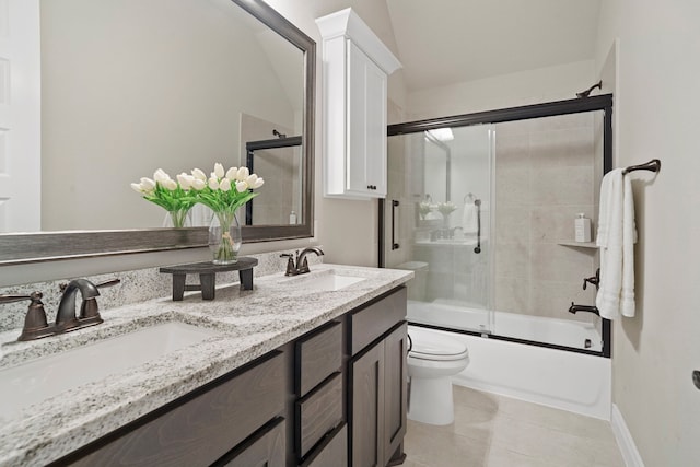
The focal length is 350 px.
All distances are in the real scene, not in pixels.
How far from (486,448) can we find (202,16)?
2.36m

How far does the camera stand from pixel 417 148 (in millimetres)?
3000

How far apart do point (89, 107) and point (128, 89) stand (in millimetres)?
140

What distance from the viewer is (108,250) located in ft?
3.39

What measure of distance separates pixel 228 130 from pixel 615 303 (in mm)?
1929

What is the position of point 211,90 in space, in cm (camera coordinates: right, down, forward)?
(-54, -56, 138)

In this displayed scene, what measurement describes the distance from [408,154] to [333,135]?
3.87 feet

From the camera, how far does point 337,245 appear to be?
230cm

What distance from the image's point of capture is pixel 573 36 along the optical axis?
2.75 m

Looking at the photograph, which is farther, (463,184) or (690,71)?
(463,184)

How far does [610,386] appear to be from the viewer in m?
2.05

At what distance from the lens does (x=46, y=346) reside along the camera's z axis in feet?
2.47

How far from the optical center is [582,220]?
9.12ft

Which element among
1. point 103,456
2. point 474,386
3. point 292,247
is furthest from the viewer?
point 474,386

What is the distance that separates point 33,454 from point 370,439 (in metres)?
1.13

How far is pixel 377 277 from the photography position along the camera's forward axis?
1593 millimetres

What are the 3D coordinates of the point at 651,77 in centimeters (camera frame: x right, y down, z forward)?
(126, -65, 146)

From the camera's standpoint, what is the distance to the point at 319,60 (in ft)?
6.64

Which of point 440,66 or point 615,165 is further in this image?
point 440,66

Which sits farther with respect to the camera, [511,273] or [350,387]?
[511,273]

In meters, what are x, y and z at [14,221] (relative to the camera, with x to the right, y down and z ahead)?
(-0.81, -0.03, 0.85)

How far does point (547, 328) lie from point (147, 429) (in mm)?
3203

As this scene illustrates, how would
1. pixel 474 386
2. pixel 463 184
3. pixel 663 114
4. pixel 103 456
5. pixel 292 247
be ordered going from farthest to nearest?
pixel 463 184 > pixel 474 386 > pixel 292 247 > pixel 663 114 > pixel 103 456
